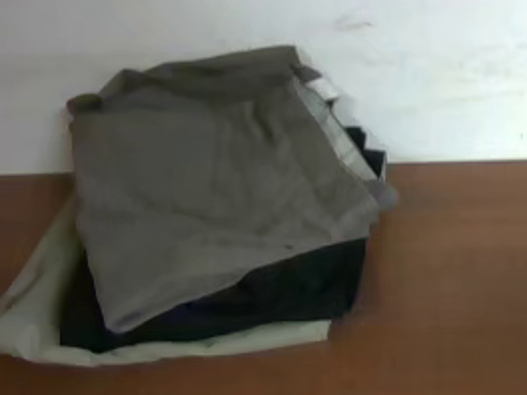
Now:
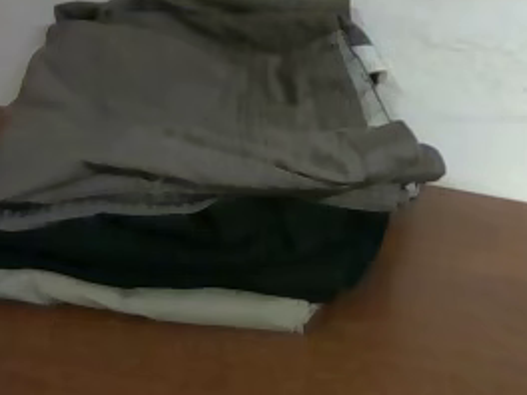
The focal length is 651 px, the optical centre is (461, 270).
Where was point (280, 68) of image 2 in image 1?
[254, 111]
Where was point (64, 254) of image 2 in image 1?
[163, 332]
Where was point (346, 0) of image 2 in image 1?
[292, 48]
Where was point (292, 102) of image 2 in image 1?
[271, 142]
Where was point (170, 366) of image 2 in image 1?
[251, 385]
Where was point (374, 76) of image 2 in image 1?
[329, 102]
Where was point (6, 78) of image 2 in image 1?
[42, 150]
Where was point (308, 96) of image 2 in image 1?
[283, 136]
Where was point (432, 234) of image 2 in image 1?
[402, 218]
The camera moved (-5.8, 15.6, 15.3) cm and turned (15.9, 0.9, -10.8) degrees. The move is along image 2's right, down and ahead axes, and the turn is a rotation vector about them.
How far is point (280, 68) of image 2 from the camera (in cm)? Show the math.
In image 1: (254, 111)
Lens distortion: small
Corrected for the turn = (254, 111) rotated by (-15.9, -0.9, 10.8) degrees = (266, 258)
Shift in y = 258 - 68 = 190 px
Pixels from centre = 258 - 270 = -12 px
Depth = (focal length * move down - pixels from centre * move ahead) / shift = (651 * 15.6 - (-12) * 15.3) / 190 = (10155.6 - (-183.6)) / 190 = 10339.2 / 190 = 54.4 cm
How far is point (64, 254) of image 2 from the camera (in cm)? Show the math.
In image 1: (163, 332)
Lens distortion: small
Corrected for the turn = (163, 332) rotated by (-15.9, -0.9, 10.8) degrees = (109, 460)
Shift in y = 460 - 254 = 206 px
Pixels from centre = 460 - 270 = 190 px
Depth = (focal length * move down - pixels from centre * move ahead) / shift = (651 * 15.6 - 190 * 15.3) / 206 = (10155.6 - 2907) / 206 = 7248.6 / 206 = 35.2 cm
